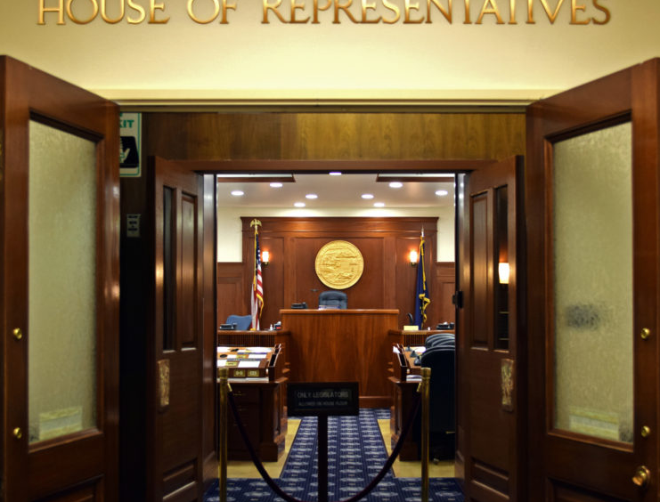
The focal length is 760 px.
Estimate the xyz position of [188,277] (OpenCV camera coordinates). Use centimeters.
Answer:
(-71, 13, 385)

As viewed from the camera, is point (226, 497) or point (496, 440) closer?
point (496, 440)

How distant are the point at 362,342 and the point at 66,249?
7.59 metres

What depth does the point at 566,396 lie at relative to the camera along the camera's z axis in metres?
3.15

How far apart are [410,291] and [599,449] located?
11.8 m

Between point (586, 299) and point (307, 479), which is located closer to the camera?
point (586, 299)

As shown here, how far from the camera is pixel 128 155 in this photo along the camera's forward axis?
3.77 metres

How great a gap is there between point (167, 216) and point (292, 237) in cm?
1099

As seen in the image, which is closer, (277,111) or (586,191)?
(586,191)

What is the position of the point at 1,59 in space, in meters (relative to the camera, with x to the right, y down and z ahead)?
(-1.09, -0.64, 2.54)

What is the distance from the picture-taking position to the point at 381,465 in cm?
666

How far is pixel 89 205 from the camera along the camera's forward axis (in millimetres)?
3139

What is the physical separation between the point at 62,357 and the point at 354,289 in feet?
38.6

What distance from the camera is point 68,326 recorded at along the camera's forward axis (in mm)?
3021

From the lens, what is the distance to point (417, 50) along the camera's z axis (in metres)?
3.56

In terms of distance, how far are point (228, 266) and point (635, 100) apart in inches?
489

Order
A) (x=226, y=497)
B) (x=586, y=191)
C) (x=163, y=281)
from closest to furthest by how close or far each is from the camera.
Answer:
(x=586, y=191) → (x=163, y=281) → (x=226, y=497)

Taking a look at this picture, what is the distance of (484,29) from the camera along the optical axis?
3574mm

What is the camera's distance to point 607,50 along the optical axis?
11.5 feet

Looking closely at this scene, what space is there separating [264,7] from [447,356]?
12.1ft

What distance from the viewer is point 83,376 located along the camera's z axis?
309cm

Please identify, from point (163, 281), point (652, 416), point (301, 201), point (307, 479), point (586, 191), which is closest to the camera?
point (652, 416)

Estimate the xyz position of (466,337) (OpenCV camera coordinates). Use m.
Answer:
(0.71, 0.45, 3.99)
